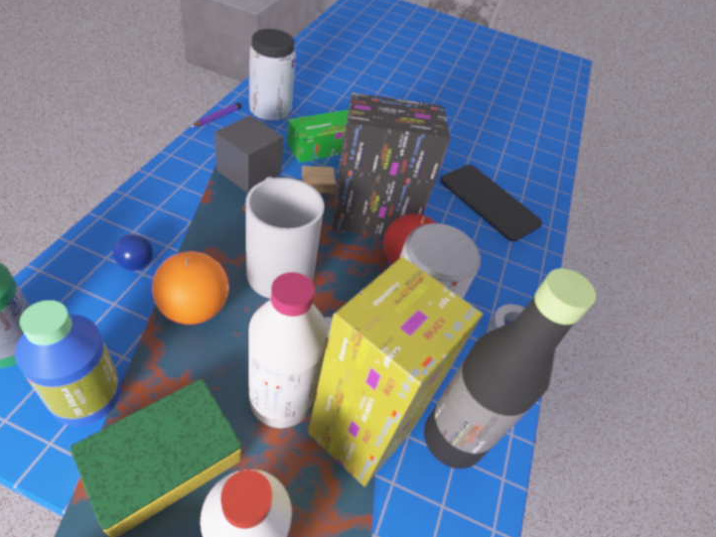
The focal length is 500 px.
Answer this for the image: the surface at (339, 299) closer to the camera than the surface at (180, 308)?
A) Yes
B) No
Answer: B
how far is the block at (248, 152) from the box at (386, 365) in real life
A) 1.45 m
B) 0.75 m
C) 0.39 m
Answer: C
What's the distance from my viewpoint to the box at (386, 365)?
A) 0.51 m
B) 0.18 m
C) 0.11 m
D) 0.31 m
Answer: D
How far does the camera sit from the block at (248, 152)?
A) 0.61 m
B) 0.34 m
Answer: A
